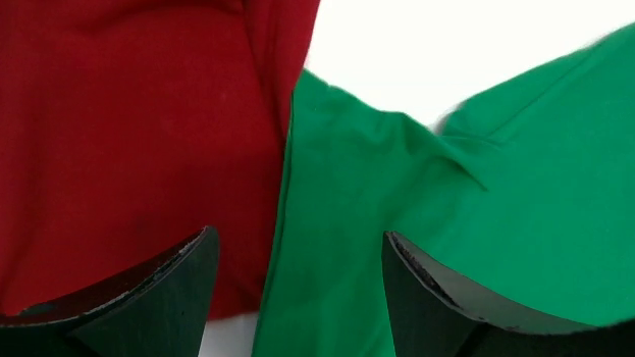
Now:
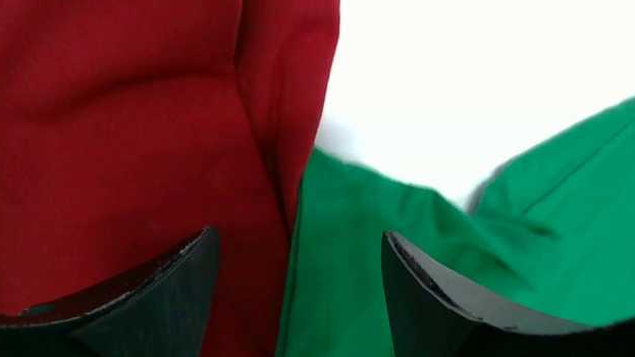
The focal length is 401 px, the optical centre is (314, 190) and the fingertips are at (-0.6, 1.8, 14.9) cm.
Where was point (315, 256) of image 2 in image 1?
[305, 171]
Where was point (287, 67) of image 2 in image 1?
[282, 2]
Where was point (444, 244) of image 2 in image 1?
[413, 160]
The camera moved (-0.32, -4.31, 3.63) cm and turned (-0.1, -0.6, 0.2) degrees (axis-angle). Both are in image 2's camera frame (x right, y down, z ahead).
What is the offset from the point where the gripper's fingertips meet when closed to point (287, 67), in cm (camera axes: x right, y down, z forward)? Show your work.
Same point in image 1: (282, 2)
Lens distortion: small
Without the rotation = (282, 2) rotated by (0.1, 0.6, -0.2) degrees = (286, 1)
Disparity in y = 1 - 67 = -66 px
Pixels from centre = 1 - 190 = -189 px
Depth = (focal length * move down - pixels from centre * move ahead) / disparity = (401 * (-4.31) - (-189) * 3.63) / (-66) = (-1728.31 - (-686.07)) / (-66) = -1042.24 / (-66) = 15.8 cm
Right of the camera = (x - centre x) * depth / focal length = (287 - 314) * 15.8 / 401 = -1.1 cm
Down from the camera = (y - centre y) * depth / focal length = (67 - 190) * 15.8 / 401 = -4.8 cm
From the fingertips = (right, down, depth) - fingertips = (-1.1, -4.8, 15.8) - (-0.6, 1.8, 14.9) = (-0.5, -6.6, 0.9) cm
If I closed now, would that point be between the fingertips? no
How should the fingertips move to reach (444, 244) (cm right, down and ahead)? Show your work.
Same point in image 1: (413, 160)
Lens distortion: small
Without the rotation = (413, 160) rotated by (0.1, 0.6, -0.2) degrees = (417, 159)
Disparity in y = 159 - 244 = -85 px
Pixels from centre = 159 - 190 = -31 px
Depth = (focal length * move down - pixels from centre * move ahead) / disparity = (401 * (-4.31) - (-31) * 3.63) / (-85) = (-1728.31 - (-112.53)) / (-85) = -1615.78 / (-85) = 19.0 cm
Right of the camera = (x - centre x) * depth / focal length = (444 - 314) * 19.0 / 401 = 6.2 cm
Down from the camera = (y - centre y) * depth / focal length = (244 - 190) * 19.0 / 401 = 2.6 cm
From the fingertips = (right, down, depth) - fingertips = (6.2, 2.6, 19.0) - (-0.6, 1.8, 14.9) = (6.8, 0.8, 4.1) cm
If I closed now, would that point be between the fingertips? no
